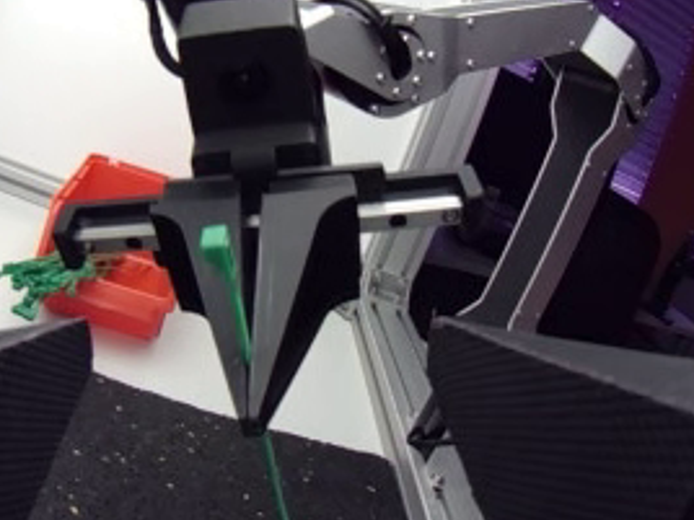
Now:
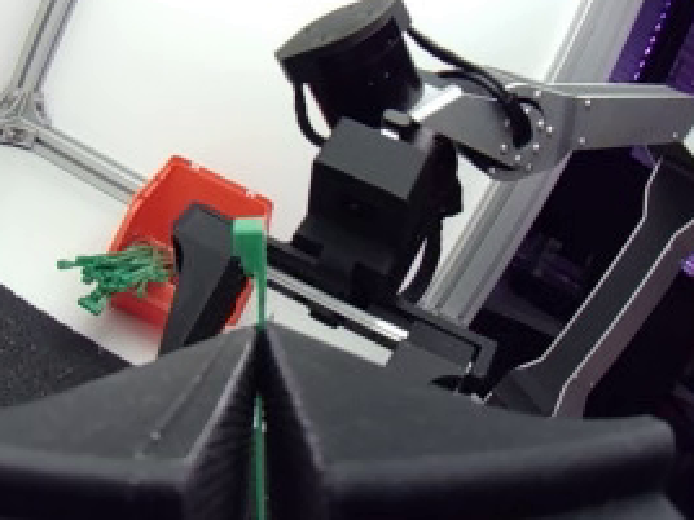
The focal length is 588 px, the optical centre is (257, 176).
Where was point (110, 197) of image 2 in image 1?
[35, 206]
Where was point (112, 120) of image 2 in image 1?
[29, 128]
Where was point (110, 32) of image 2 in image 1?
[14, 41]
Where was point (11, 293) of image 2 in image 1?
out of view
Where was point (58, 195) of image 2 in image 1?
out of view
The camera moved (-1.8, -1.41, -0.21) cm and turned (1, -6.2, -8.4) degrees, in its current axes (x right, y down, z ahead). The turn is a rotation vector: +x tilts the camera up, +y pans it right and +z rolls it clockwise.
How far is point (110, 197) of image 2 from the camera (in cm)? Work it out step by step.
Same point in image 1: (35, 206)
Lens distortion: too large to triangulate
Depth ≈ 85.2 cm
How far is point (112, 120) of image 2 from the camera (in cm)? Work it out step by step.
Same point in image 1: (29, 128)
Lens distortion: too large to triangulate
Depth ≈ 87.7 cm
